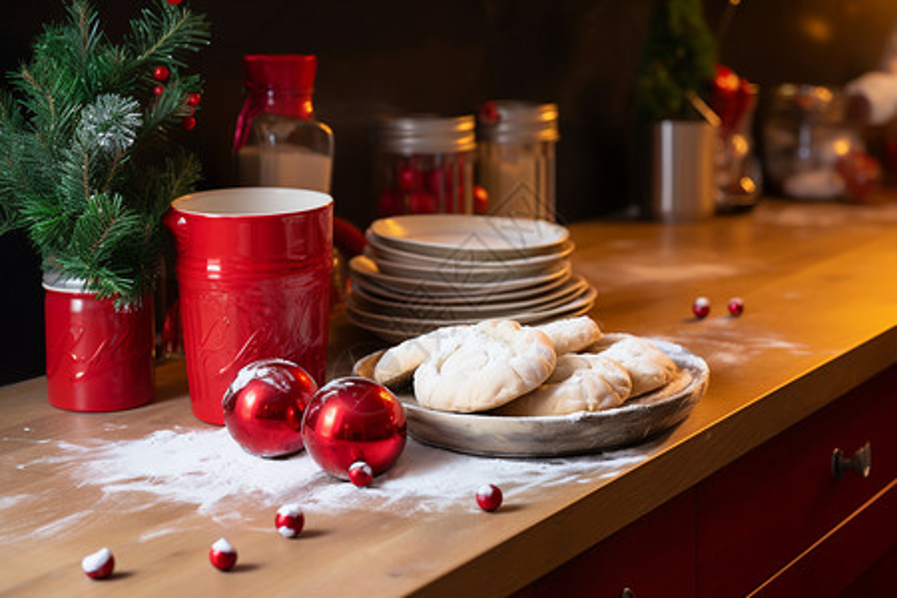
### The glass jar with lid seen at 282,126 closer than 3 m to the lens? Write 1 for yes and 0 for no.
1

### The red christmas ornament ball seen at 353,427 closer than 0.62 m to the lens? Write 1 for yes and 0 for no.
0

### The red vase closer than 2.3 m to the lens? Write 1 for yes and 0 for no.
1

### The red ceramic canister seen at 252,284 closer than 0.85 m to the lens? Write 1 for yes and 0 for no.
0

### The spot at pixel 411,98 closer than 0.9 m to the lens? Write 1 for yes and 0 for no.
0

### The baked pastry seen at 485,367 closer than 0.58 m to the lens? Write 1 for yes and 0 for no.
0

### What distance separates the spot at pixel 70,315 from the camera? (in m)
1.37 m

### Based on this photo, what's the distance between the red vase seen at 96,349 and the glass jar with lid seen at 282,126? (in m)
0.29 m

